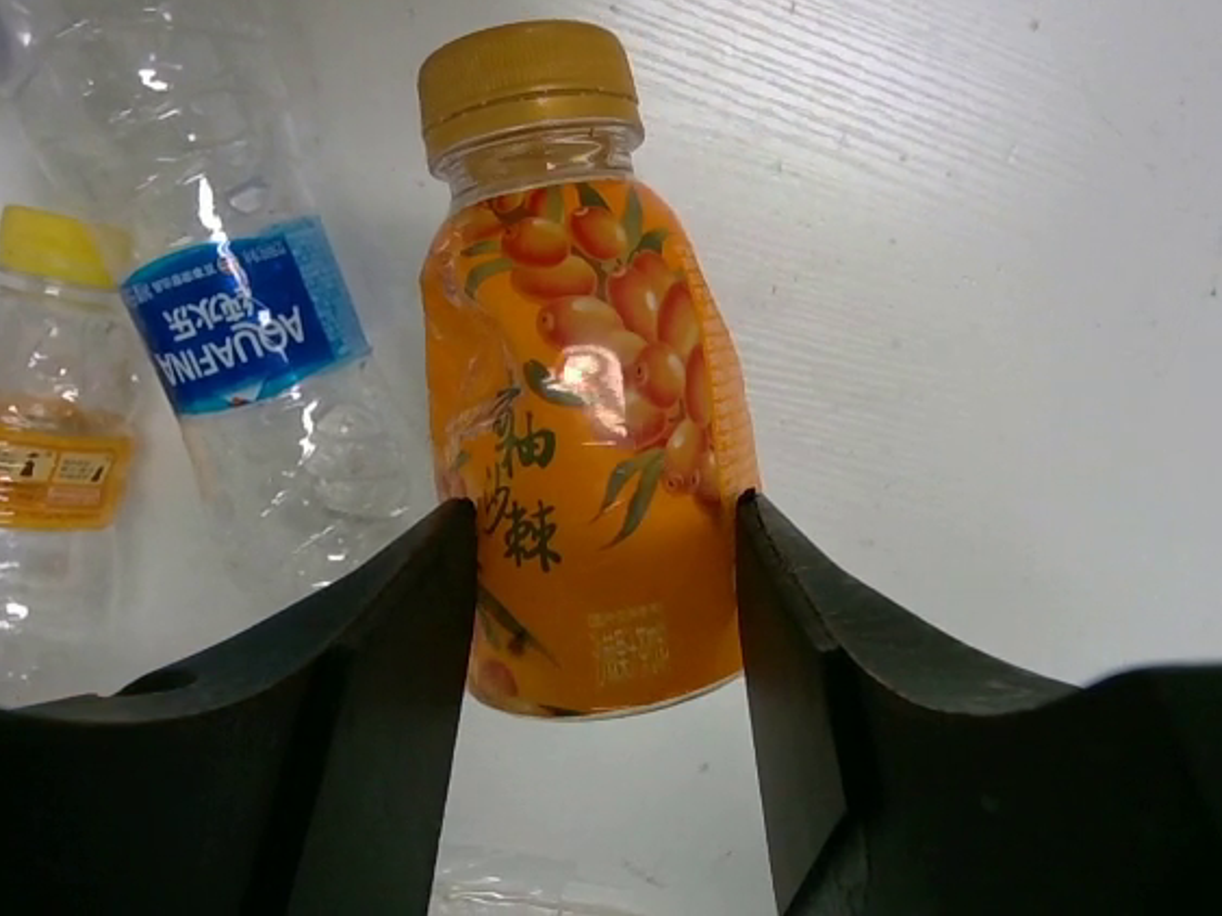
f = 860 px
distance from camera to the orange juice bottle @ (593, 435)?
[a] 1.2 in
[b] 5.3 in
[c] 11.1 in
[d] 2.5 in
b
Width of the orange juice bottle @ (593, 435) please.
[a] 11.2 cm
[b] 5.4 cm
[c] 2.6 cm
b
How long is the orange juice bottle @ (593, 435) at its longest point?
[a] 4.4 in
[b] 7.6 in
a
